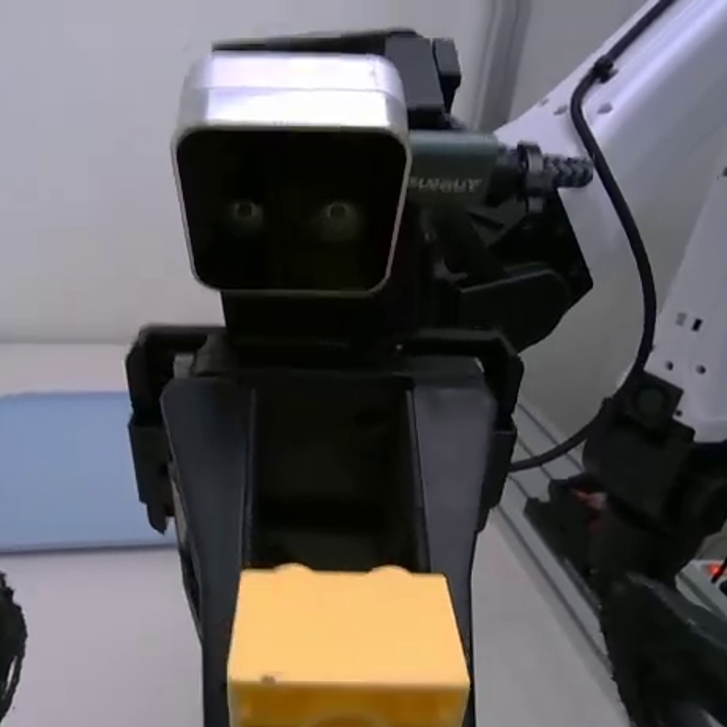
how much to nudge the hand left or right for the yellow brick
0.005 metres to the right.
